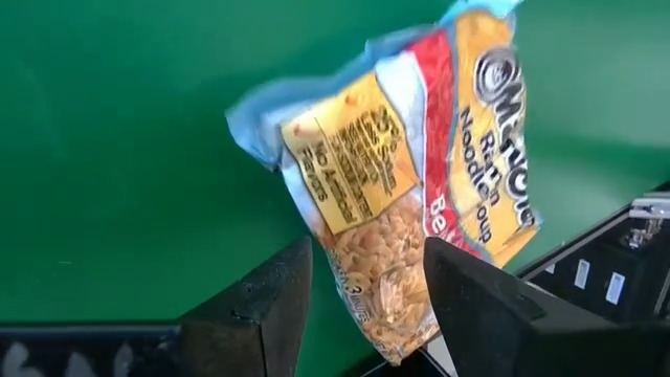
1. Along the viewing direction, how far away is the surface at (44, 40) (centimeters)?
Depth: 8.1 cm.
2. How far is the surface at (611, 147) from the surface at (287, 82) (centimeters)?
Best guess: 27.0 cm.
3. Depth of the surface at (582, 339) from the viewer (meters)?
The surface at (582, 339) sits about 0.046 m away.
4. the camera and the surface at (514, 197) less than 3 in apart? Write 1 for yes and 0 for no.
0
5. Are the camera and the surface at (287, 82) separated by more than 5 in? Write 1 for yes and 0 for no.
0
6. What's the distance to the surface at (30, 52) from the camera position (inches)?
Depth: 3.2 in.
